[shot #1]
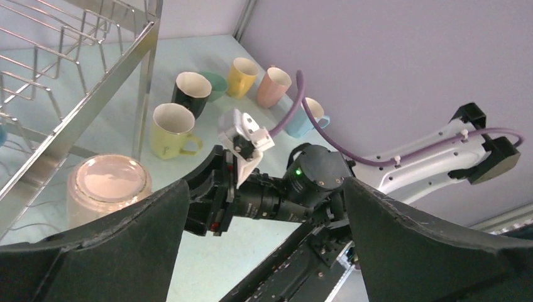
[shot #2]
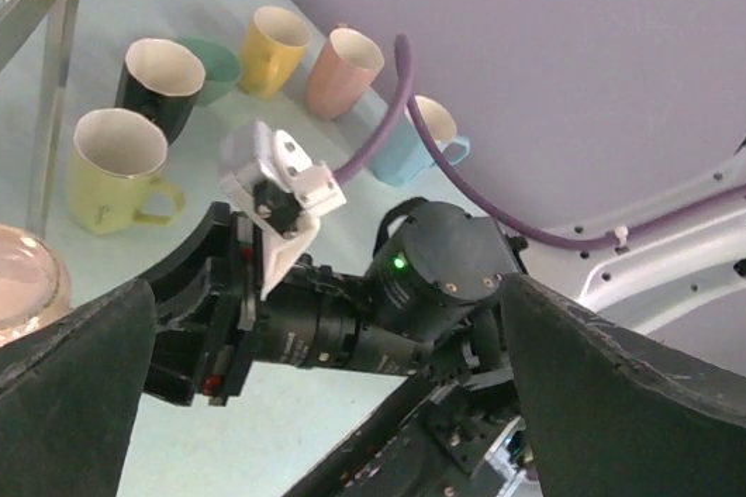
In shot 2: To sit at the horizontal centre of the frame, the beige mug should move right.
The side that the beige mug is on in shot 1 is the left.
